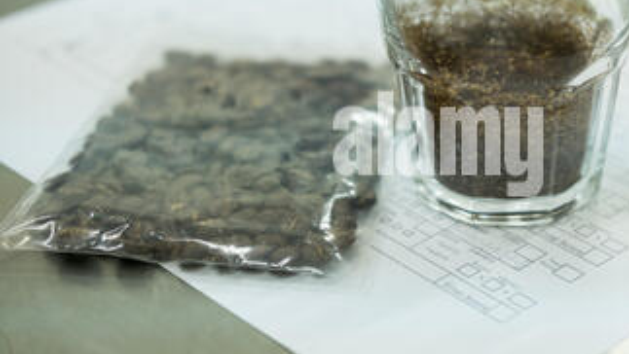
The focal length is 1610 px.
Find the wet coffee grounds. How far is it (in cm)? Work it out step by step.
Location: (513, 78)
Opposite edges: (466, 10), (577, 181)
Apparent span = √((577 - 466)² + (181 - 10)²) = 204 px
Actual span ≈ 6.1 cm
Depth = focal length × actual span / apparent span = 1610 × 6.1 / 204 = 48.1 cm
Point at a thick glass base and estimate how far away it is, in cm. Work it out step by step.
Location: (507, 205)
Opposite edges: (431, 205), (594, 195)
Apparent span = √((594 - 431)² + (205 - 195)²) = 163 px
Actual span ≈ 5.0 cm
Depth = focal length × actual span / apparent span = 1610 × 5.0 / 163 = 49.4 cm
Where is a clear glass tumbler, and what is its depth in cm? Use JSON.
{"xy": [509, 39], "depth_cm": 48.4}
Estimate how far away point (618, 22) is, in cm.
48.2
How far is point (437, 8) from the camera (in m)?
0.477
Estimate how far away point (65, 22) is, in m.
0.638
